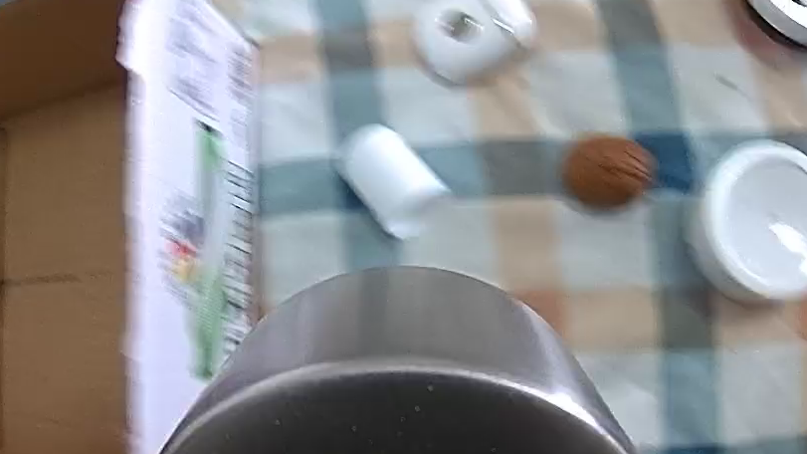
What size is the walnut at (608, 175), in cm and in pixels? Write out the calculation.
True size: about 3.2 cm
Endpoints: (608, 135), (608, 211)
Size in the image = 211 - 135 = 76 px
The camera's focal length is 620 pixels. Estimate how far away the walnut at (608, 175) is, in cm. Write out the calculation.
Distance from the camera = focal length * true size / size in the image = 620 * 3.2 / 76 = 26.1 cm
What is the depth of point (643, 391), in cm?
25.1
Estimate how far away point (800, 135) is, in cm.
23.6
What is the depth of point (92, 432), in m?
0.314
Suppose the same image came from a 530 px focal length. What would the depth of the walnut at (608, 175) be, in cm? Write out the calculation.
Distance from the camera = focal length * true size / size in the image = 530 * 3.2 / 76 = 22.3 cm
